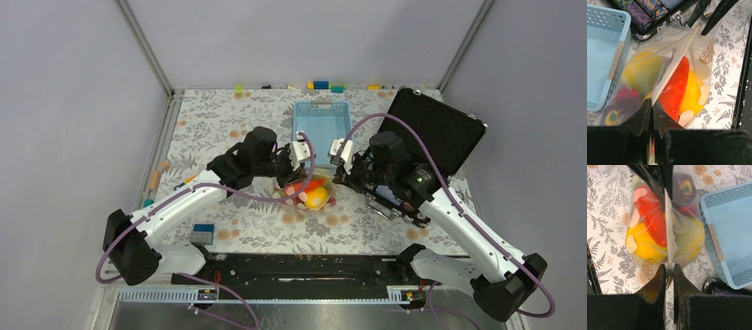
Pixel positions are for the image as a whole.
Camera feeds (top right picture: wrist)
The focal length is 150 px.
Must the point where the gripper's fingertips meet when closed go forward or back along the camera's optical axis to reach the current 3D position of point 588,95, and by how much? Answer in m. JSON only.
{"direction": "forward", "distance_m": 0.193}

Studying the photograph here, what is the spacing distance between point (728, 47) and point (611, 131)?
15.54 inches

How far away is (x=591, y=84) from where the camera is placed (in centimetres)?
34.7

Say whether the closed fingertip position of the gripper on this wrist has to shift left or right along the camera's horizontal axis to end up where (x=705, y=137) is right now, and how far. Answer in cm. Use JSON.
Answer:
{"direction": "right", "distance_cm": 2.6}

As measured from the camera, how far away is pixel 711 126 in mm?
344

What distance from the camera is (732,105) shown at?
354 millimetres

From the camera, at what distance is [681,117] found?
182 mm

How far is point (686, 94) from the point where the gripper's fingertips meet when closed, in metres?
0.047

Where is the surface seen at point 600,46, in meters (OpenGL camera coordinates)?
(-0.179, 0.094, -0.366)

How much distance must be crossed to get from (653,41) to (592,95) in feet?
0.670

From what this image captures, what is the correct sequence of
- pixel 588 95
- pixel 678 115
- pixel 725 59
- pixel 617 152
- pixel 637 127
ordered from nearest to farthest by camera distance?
pixel 617 152 < pixel 637 127 < pixel 678 115 < pixel 588 95 < pixel 725 59

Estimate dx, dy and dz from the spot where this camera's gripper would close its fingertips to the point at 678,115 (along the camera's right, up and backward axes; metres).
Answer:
(0.028, -0.019, -0.029)

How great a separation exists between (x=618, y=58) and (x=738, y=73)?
0.279 m

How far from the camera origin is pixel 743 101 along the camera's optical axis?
1.167 feet

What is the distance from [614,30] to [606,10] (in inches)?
2.93

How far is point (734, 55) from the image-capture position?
1.238 feet

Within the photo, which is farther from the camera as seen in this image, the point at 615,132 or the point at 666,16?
the point at 666,16

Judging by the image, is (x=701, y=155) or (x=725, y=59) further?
(x=725, y=59)

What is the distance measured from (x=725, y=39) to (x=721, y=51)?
3.5cm

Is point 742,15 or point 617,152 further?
point 742,15

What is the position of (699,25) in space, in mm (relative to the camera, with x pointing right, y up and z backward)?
(26, 50, -134)

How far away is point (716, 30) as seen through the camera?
0.387 m

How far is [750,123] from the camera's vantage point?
0.347m

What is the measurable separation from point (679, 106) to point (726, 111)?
21.8cm

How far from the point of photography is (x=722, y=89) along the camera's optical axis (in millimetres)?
360

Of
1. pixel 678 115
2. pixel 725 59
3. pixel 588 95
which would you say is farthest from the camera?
pixel 725 59

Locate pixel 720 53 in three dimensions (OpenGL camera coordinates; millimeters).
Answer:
(123, 70, -377)
